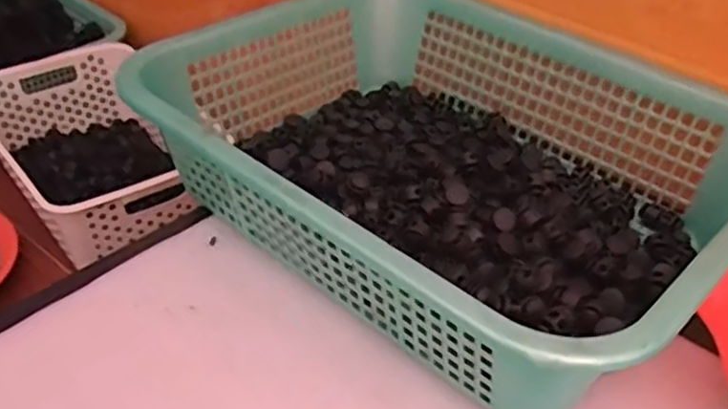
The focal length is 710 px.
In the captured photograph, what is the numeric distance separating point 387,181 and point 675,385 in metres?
0.241

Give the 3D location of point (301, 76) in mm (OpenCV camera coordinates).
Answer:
(-53, -109, 616)

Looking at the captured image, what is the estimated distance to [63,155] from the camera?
872 mm

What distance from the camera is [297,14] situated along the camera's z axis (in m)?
0.596

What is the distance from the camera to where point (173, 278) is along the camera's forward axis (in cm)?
47.6

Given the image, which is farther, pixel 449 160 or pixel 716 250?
pixel 449 160

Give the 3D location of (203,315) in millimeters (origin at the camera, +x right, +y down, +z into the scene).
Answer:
(-104, 73, 464)

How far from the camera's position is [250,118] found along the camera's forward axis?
0.587 metres

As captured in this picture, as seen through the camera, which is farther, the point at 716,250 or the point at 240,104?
the point at 240,104

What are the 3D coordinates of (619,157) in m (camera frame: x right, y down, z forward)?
(0.198, -0.036, 0.544)

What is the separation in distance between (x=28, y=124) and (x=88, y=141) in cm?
9.1

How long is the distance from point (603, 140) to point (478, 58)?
13.2 cm

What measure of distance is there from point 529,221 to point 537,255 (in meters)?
0.033

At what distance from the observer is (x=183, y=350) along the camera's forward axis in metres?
0.460

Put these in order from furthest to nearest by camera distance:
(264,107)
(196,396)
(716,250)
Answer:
(264,107) > (196,396) > (716,250)

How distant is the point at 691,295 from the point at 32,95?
864mm

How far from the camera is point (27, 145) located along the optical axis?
0.956 m

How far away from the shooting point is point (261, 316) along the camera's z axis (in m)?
0.467

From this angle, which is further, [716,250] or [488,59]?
[488,59]

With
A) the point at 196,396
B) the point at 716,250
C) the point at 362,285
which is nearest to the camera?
the point at 716,250

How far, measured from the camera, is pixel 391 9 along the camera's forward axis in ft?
2.059

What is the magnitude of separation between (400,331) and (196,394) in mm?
153

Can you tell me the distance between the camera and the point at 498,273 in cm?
43.2
